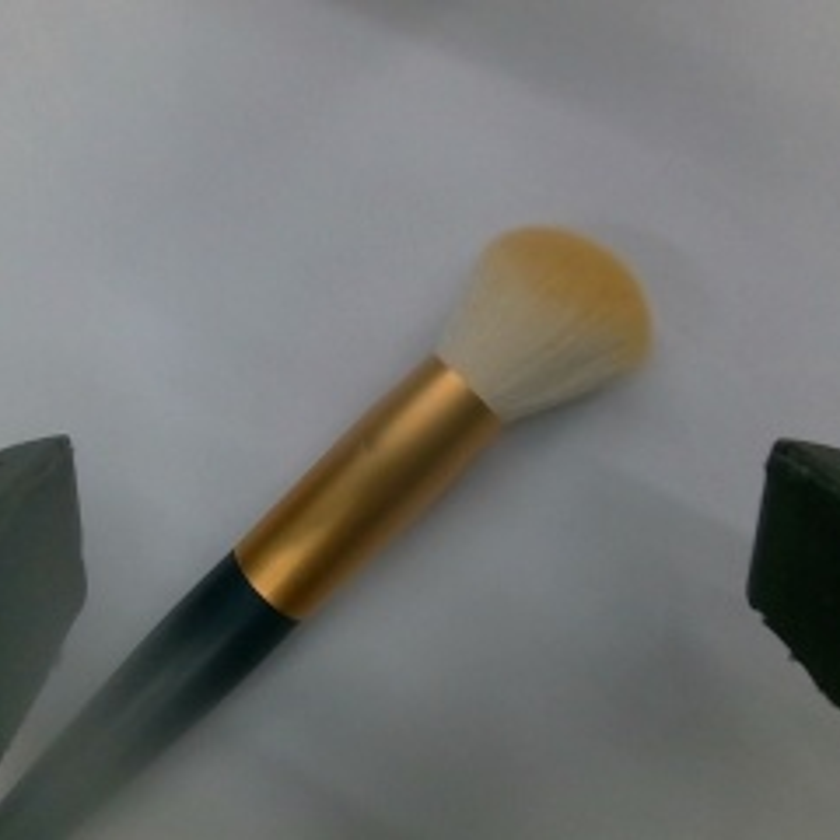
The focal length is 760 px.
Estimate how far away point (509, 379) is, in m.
0.116
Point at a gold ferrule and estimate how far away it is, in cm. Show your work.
Location: (400, 456)
Edges: (262, 595), (467, 389)
Apparent size = √((467 - 262)² + (595 - 389)²) = 291 px
True size ≈ 4.6 cm
Distance from the camera = focal length × true size / apparent size = 760 × 4.6 / 291 = 12.0 cm
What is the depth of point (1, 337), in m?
0.150
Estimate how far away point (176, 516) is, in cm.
14.2
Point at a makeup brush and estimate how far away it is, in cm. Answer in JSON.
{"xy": [551, 323], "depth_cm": 11.2}
